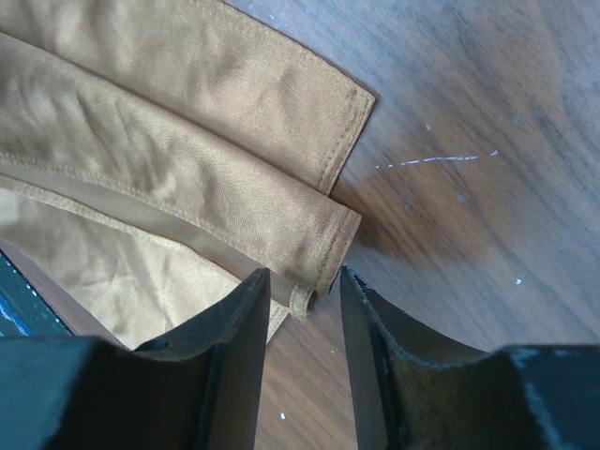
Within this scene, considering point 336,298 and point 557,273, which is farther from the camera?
point 336,298

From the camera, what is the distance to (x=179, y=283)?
0.230m

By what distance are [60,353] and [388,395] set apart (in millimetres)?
47

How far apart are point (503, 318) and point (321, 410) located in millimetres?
127

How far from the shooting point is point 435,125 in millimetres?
134

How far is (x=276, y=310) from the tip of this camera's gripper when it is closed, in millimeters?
61

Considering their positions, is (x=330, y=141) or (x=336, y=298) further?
(x=336, y=298)

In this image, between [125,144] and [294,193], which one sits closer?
[294,193]

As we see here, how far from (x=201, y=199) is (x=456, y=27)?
0.129 meters

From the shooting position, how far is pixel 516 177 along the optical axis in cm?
12.9

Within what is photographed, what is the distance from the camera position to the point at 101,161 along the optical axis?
0.199m

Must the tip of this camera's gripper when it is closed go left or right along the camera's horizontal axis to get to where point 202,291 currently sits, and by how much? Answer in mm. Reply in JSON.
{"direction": "left", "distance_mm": 62}

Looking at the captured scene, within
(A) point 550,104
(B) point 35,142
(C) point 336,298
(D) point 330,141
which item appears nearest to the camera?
(A) point 550,104

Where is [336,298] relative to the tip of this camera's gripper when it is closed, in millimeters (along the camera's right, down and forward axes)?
(16, 16, 36)

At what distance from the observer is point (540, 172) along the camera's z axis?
0.412 ft

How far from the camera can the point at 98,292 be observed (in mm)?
267

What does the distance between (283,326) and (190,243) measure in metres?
0.070

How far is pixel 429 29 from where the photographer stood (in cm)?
12.2

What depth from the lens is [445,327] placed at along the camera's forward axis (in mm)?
166

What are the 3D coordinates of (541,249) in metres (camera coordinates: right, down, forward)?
(0.087, 0.007, 0.135)

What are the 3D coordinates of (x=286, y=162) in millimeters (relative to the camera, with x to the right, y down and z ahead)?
(-9, -31, 166)

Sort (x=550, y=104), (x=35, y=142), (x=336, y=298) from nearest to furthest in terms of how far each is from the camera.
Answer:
(x=550, y=104)
(x=336, y=298)
(x=35, y=142)

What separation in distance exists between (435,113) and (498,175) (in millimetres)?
32

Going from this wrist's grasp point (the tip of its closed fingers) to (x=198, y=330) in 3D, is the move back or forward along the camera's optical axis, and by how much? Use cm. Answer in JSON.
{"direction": "back", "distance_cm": 6.6}

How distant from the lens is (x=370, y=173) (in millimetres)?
151

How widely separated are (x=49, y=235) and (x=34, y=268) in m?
0.061

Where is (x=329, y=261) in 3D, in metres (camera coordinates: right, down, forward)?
(0.010, 0.013, 0.164)
